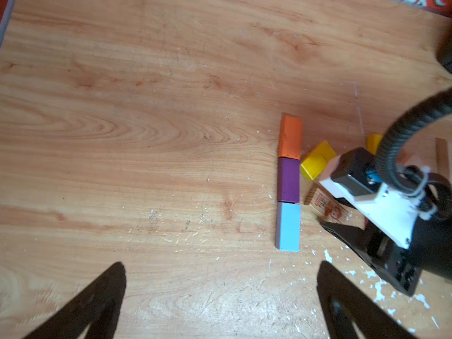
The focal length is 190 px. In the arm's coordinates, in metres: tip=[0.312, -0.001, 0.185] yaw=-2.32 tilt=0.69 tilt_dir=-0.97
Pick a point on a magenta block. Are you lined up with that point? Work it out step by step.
Magenta block: at (288, 165)
Going straight down, the gripper lands at: (199, 230)
Gap right in the picture ≈ 0.128 m
Gap up in the picture ≈ 0.085 m
Picture right, in the arm's axes = (cos(yaw), sin(yaw)) = (cos(-2.32), sin(-2.32)) = (-0.681, -0.732)
Picture up, in the arm's axes = (-sin(yaw), cos(yaw)) = (0.732, -0.681)
Move = gap right * picture right + gap up * picture up = 0.128 * (-0.681, -0.732) + 0.085 * (0.732, -0.681) = (-0.025, -0.152) m
New position = tip + move = (0.312, -0.001) + (-0.025, -0.152) = (0.287, -0.153) m
Length of the move = sqrt((-0.025)^2 + (-0.152)^2) = 0.154 m
Lined up (within 0.02 m)? 0.154 >= 0.02, so no
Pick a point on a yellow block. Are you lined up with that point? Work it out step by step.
Yellow block: at (315, 163)
Going straight down, the gripper lands at: (199, 230)
Gap right in the picture ≈ 0.171 m
Gap up in the picture ≈ 0.089 m
Picture right, in the arm's axes = (cos(yaw), sin(yaw)) = (cos(-2.32), sin(-2.32)) = (-0.681, -0.732)
Picture up, in the arm's axes = (-sin(yaw), cos(yaw)) = (0.732, -0.681)
Move = gap right * picture right + gap up * picture up = 0.171 * (-0.681, -0.732) + 0.089 * (0.732, -0.681) = (-0.051, -0.186) m
New position = tip + move = (0.312, -0.001) + (-0.051, -0.186) = (0.261, -0.187) m
Length of the move = sqrt((-0.051)^2 + (-0.186)^2) = 0.193 m
Lined up (within 0.02 m)? 0.193 >= 0.02, so no
